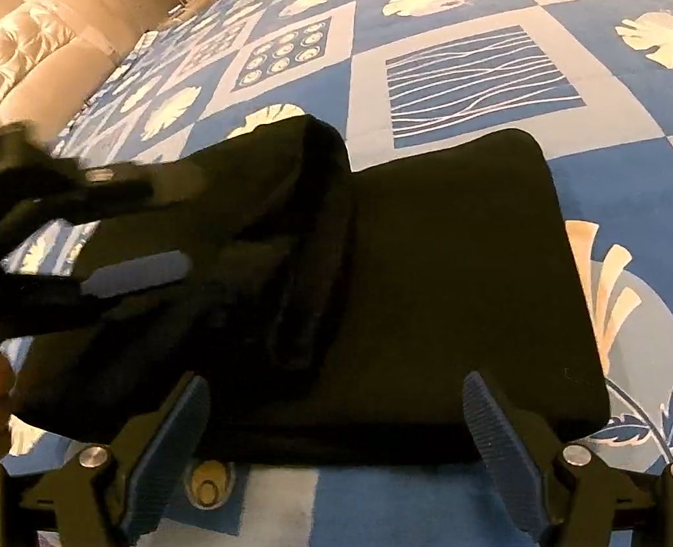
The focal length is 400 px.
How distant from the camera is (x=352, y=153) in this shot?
295 mm

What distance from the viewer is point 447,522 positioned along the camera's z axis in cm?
13.4

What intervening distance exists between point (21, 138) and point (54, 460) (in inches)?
11.23

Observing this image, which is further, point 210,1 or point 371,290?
point 210,1

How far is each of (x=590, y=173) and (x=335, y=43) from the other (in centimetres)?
38.8

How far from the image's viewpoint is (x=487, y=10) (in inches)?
14.21

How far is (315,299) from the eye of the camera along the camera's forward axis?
0.583ft

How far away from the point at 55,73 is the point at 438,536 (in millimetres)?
1678

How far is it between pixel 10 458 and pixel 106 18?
179.2 centimetres

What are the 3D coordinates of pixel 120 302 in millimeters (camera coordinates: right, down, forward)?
(-114, 16, 190)

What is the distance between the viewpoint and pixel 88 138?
83.2 centimetres

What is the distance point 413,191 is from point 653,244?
5.18 inches

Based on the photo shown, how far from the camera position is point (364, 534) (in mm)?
144

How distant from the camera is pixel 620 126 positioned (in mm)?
202

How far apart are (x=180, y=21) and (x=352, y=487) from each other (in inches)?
77.08

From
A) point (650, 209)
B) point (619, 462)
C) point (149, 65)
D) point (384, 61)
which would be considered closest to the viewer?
point (619, 462)

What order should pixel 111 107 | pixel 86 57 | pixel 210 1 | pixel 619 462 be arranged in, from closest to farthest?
pixel 619 462
pixel 111 107
pixel 86 57
pixel 210 1

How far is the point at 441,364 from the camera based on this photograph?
14.7cm

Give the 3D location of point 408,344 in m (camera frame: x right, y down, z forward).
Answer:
(0.029, 0.028, 0.158)

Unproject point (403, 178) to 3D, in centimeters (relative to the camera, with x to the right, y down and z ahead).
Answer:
(3.6, -5.1, 21.1)

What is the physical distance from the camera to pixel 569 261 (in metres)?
0.148

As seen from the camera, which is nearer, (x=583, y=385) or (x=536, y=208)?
(x=583, y=385)

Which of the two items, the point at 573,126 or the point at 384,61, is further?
the point at 384,61
